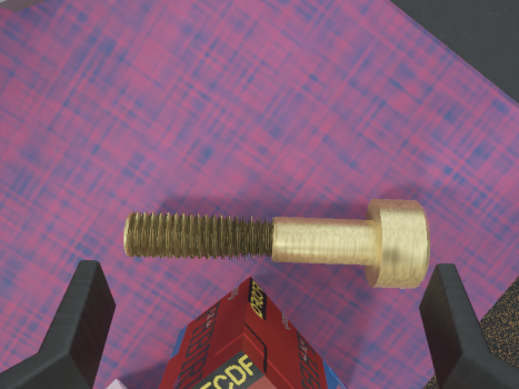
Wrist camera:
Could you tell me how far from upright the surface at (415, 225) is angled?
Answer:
49°
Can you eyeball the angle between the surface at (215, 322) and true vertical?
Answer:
0°
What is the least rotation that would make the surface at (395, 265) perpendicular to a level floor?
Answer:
80°
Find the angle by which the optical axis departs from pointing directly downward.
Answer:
12°
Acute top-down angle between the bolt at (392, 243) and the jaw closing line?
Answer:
1°
